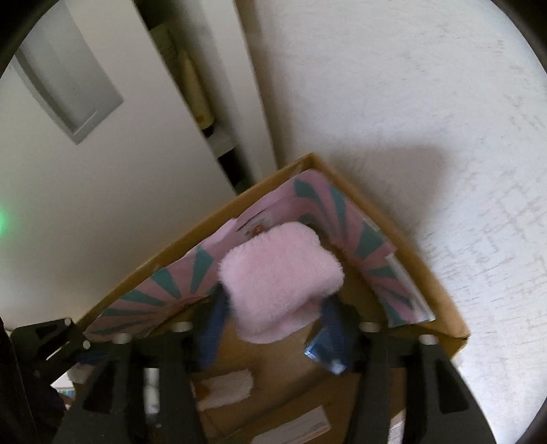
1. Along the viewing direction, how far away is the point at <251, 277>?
103 mm.
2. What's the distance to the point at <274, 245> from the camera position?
112 mm.
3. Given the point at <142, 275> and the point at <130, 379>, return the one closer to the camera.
The point at <130, 379>.
